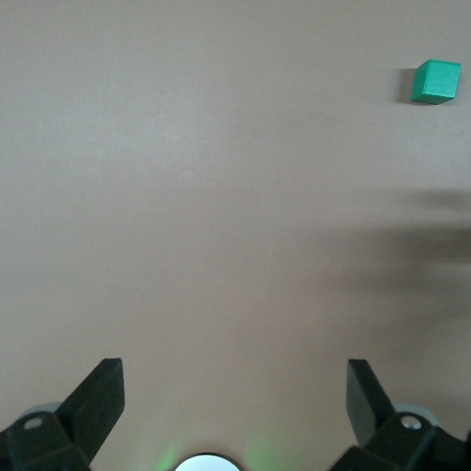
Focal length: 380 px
Question: gripper aperture needed for the green cube?
Answer: 2.3 inches

Question: Range to the green cube?
Answer: 21.6 inches

